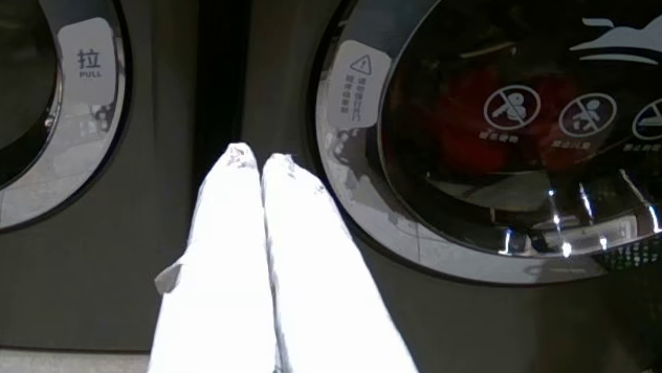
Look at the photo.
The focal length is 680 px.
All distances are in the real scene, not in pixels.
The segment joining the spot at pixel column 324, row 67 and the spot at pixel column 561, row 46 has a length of 224 mm.
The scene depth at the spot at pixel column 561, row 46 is 714 mm.
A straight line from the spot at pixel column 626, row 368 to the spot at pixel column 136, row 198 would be 805 mm long.
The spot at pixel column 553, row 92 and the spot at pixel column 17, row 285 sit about 737 mm from each other.
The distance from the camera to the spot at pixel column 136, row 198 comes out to 838 mm.
